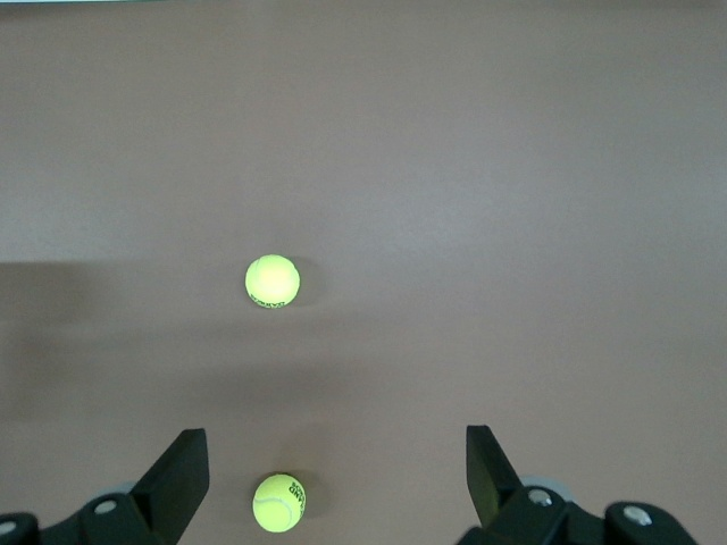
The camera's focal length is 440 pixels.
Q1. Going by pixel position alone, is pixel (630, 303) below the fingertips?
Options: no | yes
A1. no

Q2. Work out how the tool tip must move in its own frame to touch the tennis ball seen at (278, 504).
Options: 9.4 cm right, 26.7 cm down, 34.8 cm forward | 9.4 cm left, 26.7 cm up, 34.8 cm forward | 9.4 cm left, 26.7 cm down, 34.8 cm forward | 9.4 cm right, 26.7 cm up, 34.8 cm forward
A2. 9.4 cm left, 26.7 cm down, 34.8 cm forward

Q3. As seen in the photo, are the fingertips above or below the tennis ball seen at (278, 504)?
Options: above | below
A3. above

